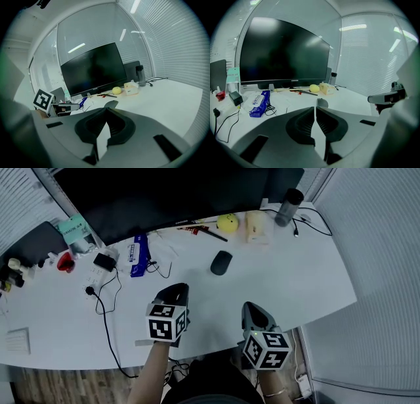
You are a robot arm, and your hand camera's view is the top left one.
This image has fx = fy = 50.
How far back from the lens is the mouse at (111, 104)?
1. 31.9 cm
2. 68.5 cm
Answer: 1. 31.9 cm
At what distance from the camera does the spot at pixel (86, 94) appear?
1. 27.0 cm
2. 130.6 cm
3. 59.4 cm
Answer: 3. 59.4 cm
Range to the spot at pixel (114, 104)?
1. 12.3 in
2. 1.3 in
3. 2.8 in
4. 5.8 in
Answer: 1. 12.3 in
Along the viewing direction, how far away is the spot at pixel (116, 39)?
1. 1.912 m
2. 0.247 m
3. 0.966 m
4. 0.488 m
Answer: 4. 0.488 m
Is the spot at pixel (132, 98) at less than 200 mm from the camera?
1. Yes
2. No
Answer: 2. No
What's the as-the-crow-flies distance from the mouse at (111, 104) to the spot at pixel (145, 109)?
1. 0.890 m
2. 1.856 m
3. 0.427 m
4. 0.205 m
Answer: 4. 0.205 m
